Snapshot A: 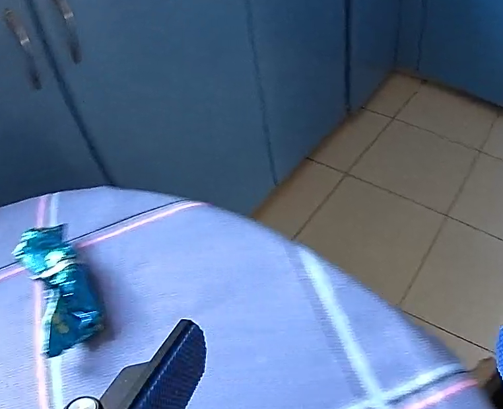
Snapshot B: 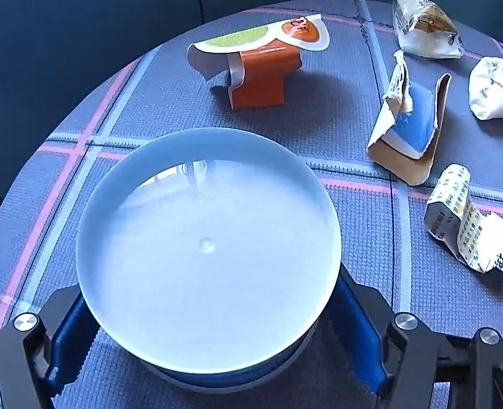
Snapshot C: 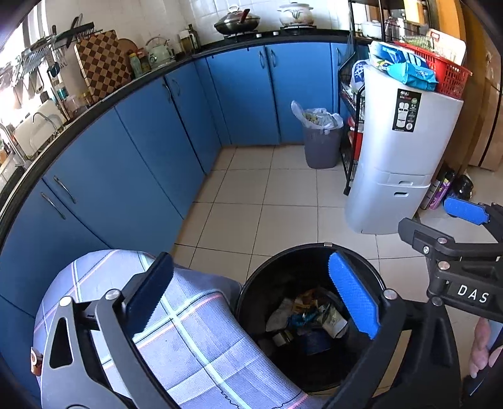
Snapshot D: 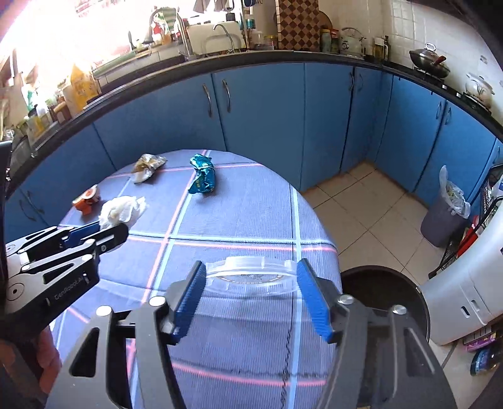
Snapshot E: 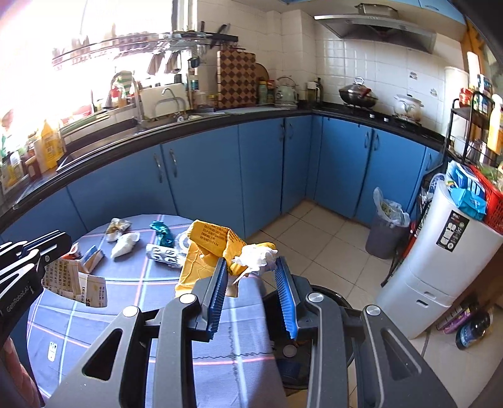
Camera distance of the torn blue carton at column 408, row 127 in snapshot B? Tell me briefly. I'd say 15.5 centimeters.
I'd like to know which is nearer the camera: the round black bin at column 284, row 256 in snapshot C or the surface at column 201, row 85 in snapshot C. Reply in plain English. The round black bin at column 284, row 256 in snapshot C, by the look of it.
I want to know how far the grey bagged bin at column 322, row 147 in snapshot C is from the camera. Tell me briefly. I'd estimate 103.8 centimeters.
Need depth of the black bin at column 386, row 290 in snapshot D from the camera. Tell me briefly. Estimated at 25.2 centimeters.
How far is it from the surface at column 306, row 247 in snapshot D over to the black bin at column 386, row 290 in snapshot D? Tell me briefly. Somewhere around 19.5 centimeters.
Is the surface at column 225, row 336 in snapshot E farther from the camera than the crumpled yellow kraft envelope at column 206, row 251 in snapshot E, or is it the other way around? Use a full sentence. The farther one is the surface at column 225, row 336 in snapshot E.
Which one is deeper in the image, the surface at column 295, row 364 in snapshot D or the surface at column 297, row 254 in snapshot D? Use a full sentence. I'd go with the surface at column 297, row 254 in snapshot D.
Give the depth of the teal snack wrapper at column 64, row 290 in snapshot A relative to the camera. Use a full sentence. The camera is 20.7 centimeters from the teal snack wrapper at column 64, row 290 in snapshot A.
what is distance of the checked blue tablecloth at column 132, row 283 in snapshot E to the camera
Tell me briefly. Looks like 30.3 centimeters.
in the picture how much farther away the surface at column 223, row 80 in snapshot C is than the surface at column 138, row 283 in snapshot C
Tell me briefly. Roughly 98.5 centimeters.
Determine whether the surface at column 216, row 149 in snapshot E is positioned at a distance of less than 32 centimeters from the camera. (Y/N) N.
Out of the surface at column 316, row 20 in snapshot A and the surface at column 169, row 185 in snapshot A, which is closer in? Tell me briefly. The surface at column 169, row 185 in snapshot A.
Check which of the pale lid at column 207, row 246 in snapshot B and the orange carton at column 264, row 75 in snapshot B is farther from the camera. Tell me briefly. The orange carton is further away.
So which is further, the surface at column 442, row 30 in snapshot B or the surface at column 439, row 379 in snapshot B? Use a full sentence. I think the surface at column 442, row 30 in snapshot B.
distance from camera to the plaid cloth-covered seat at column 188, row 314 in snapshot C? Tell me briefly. It's 17.9 centimeters away.
